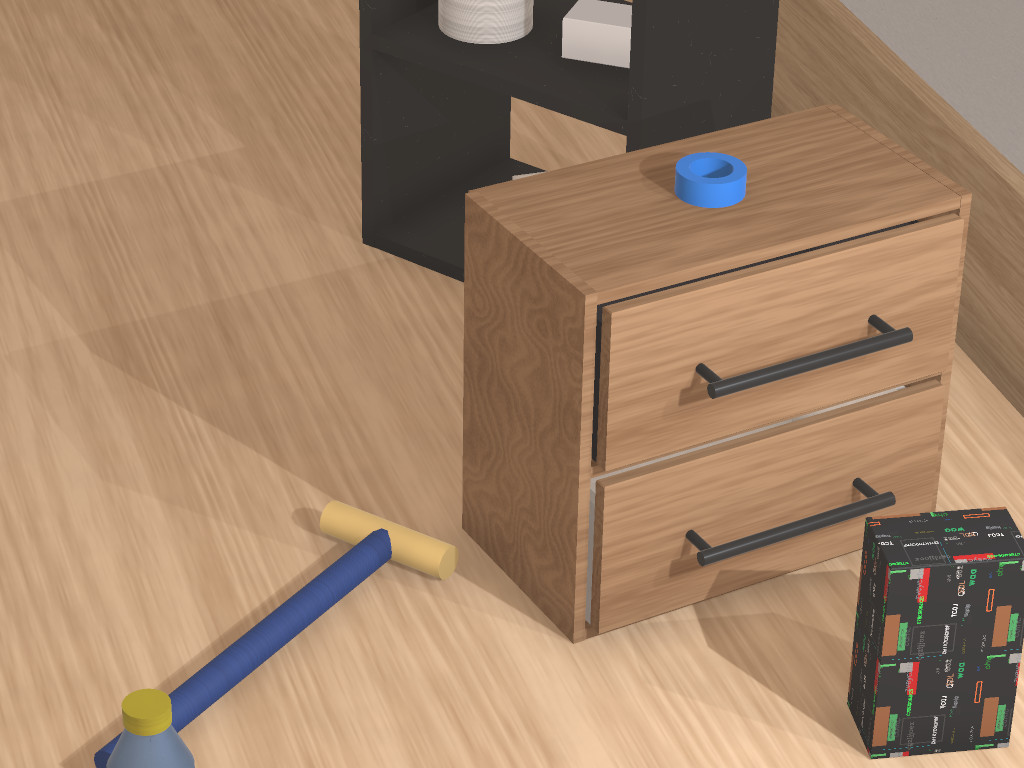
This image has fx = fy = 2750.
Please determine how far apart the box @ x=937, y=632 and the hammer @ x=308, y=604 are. 1.5 ft
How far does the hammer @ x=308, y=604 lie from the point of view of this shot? 6.6 ft
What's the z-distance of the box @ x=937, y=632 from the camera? 6.0 ft
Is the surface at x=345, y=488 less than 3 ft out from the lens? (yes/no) no
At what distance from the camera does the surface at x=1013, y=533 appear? 6.1 ft
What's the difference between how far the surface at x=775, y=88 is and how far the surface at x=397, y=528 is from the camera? 2.2 ft
